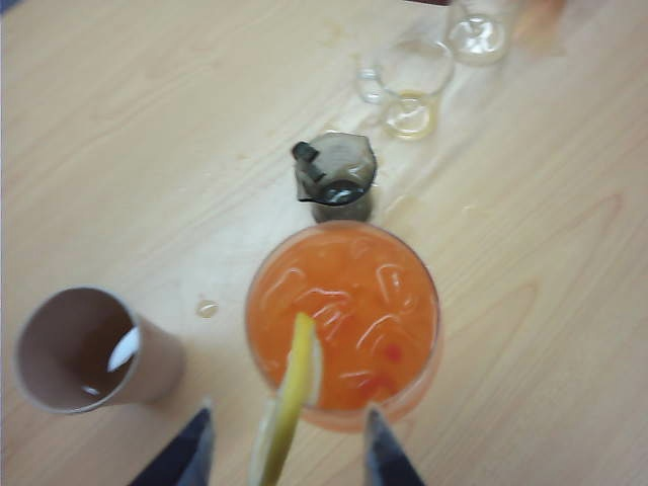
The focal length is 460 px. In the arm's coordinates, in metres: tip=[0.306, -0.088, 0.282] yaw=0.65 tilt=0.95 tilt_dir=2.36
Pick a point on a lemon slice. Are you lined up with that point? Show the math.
Lemon slice: pixel (298, 390)
Spot straight below the gripper: (337, 439)
Gap right in the image: about -0.004 m
Gap up in the image: about 0.010 m
Image right, in the arm's axes = (cos(yaw), sin(yaw)) = (cos(0.65), sin(0.65)) = (0.796, 0.605)
Image up, in the arm's axes = (-sin(yaw), cos(yaw)) = (-0.605, 0.796)
Move = gap right * image right + gap up * image up = -0.004 * (0.796, 0.605) + 0.010 * (-0.605, 0.796) = (-0.009, 0.006) m
Target = tip + move = (0.306, -0.088) + (-0.009, 0.006) = (0.297, -0.082) m
Distance to move = sqrt((-0.009)^2 + 0.006^2) = 0.011 m
Lined up (within 0.02 m)? 0.011 < 0.02, so yes
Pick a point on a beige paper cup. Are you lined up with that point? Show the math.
Beige paper cup: pixel (88, 354)
Spot straight below the gripper: (337, 439)
Gap right in the image: about -0.197 m
Gap up in the image: about 0.055 m
Image right, in the arm's axes = (cos(yaw), sin(yaw)) = (cos(0.65), sin(0.65)) = (0.796, 0.605)
Image up, in the arm's axes = (-sin(yaw), cos(yaw)) = (-0.605, 0.796)
Move = gap right * image right + gap up * image up = -0.197 * (0.796, 0.605) + 0.055 * (-0.605, 0.796) = (-0.190, -0.075) m
Target = tip + move = (0.306, -0.088) + (-0.190, -0.075) = (0.116, -0.163) m
Distance to move = sqrt((-0.190)^2 + (-0.075)^2) = 0.204 m
Lined up (within 0.02 m)? 0.204 >= 0.02, so no
